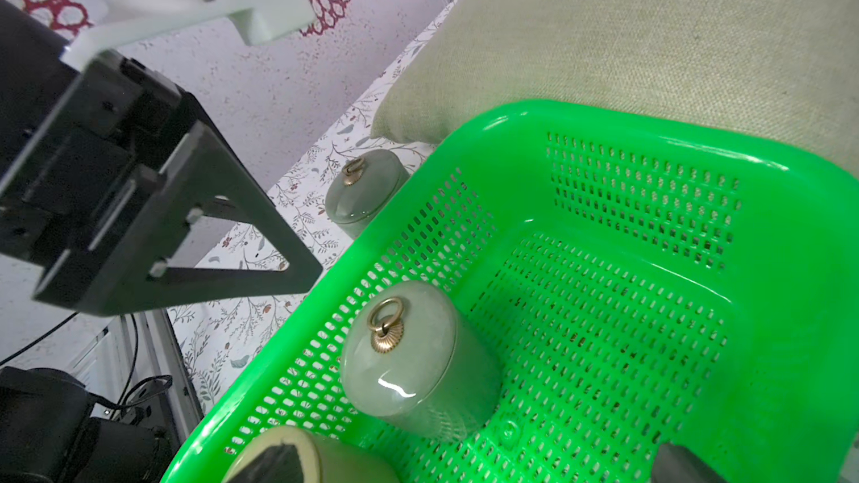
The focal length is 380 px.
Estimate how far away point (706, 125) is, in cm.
21.9
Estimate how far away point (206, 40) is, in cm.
54.9
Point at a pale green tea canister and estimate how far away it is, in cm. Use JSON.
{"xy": [421, 377], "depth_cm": 21.2}
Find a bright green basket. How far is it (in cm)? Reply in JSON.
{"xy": [675, 272], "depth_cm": 27.4}
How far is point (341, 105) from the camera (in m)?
0.702
